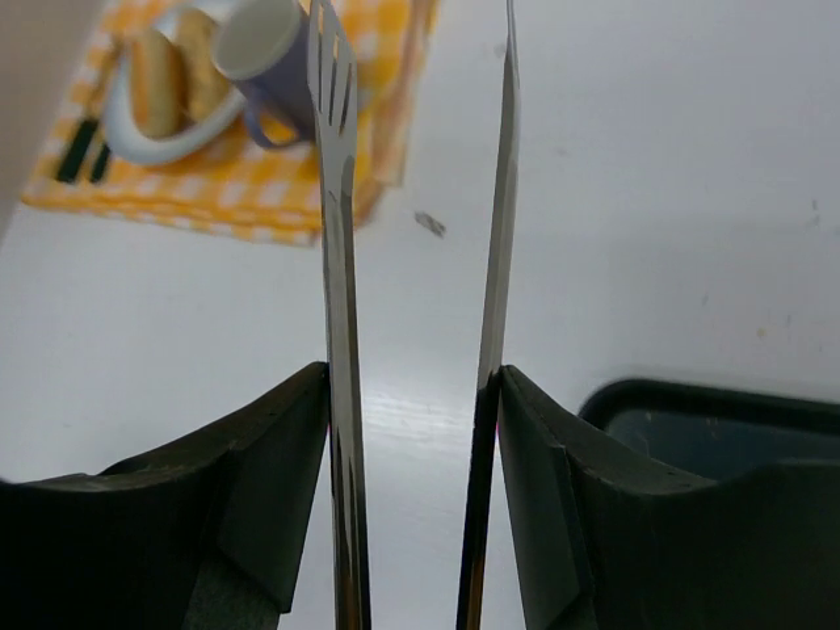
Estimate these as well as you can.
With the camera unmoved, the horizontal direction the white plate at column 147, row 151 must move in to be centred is right.
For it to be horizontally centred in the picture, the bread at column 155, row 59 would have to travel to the right.
